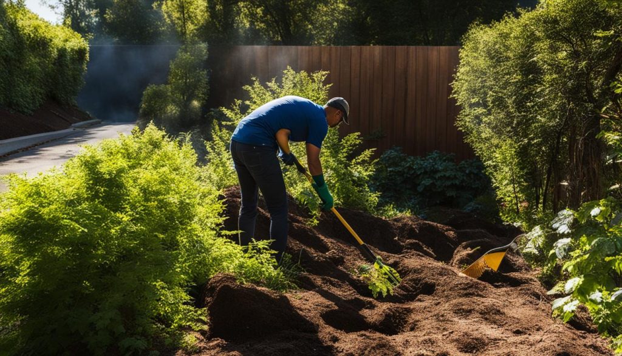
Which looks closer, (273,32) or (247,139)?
(247,139)

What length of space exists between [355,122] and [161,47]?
9.09m

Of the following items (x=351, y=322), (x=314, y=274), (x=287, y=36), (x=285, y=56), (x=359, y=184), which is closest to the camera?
(x=351, y=322)

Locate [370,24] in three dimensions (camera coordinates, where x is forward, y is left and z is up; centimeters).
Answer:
(2675, -244, 632)

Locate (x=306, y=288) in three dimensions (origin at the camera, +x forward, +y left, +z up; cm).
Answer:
(532, 4, -90)

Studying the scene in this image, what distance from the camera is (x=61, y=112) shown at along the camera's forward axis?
76.2ft

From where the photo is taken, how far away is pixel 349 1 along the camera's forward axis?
1043 inches

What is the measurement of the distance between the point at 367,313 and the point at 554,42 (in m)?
3.56

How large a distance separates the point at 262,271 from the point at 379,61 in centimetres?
989

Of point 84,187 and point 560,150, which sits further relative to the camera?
point 560,150

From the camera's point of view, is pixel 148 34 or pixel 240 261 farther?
pixel 148 34

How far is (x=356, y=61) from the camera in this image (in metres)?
14.0

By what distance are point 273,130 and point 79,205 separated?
6.87 feet

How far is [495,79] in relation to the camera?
30.7 ft

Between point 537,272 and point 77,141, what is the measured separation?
12895mm

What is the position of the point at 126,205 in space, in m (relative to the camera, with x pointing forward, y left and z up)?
(3.92, 1.11, -0.17)

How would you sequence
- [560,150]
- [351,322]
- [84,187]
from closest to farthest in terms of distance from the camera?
1. [84,187]
2. [351,322]
3. [560,150]

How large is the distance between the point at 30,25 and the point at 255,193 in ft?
60.3

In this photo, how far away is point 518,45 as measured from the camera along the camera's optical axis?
8.12 meters

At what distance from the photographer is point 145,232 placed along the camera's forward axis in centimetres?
374

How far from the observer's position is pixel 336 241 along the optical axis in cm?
699

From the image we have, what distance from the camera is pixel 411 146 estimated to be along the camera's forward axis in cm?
1399

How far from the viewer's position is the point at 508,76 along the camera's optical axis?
27.3 feet
